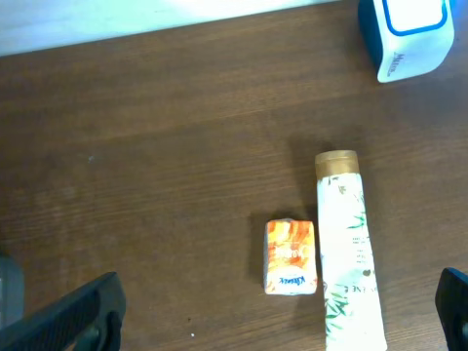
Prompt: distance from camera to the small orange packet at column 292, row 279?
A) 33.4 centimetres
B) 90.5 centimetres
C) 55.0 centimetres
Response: A

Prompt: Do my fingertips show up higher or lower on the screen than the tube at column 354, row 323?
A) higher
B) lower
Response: A

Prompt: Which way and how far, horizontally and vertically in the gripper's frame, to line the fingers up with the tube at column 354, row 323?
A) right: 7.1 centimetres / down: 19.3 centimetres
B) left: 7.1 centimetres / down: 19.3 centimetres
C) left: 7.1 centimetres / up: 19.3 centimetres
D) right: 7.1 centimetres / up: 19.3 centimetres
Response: A

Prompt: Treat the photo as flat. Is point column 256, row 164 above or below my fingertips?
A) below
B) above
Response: B

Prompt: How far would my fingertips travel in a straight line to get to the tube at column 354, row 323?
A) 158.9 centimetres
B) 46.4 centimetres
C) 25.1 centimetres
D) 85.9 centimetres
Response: C

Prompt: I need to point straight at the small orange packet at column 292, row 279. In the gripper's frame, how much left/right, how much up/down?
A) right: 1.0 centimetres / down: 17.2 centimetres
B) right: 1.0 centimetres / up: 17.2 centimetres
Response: A

